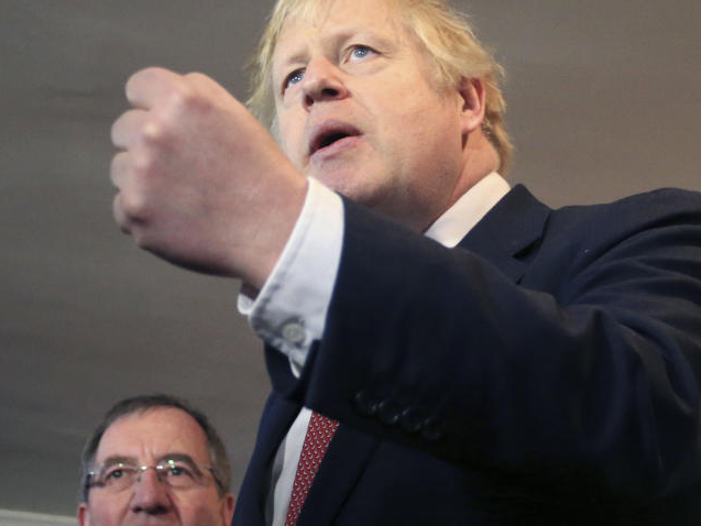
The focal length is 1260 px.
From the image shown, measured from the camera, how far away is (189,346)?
5270mm

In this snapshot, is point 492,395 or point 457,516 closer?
point 492,395

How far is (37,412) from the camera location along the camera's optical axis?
6058mm

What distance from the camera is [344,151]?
3.48 feet

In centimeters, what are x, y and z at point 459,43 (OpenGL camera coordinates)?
(12, 23, -135)

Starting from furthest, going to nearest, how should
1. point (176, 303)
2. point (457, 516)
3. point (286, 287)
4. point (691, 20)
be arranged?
1. point (176, 303)
2. point (691, 20)
3. point (457, 516)
4. point (286, 287)

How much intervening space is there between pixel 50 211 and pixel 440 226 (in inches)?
134

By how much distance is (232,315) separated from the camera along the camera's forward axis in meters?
4.94

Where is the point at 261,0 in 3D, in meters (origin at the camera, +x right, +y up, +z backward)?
(-0.22, 0.66, -3.17)

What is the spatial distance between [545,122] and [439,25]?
2.38 m

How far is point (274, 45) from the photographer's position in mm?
1409

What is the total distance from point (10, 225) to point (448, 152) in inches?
138

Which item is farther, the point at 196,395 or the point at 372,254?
the point at 196,395

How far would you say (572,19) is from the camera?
3183mm

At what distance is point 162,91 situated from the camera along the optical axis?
2.02 feet

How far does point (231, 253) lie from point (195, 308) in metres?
4.39

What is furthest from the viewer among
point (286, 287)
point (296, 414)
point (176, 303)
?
point (176, 303)

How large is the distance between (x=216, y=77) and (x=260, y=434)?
2516 millimetres

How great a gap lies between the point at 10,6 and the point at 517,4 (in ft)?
4.27

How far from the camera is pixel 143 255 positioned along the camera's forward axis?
4.56 metres

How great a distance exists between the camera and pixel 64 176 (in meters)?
4.10

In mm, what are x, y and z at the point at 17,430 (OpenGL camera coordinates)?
(-1653, -833, -6296)

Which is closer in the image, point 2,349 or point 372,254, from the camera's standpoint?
point 372,254
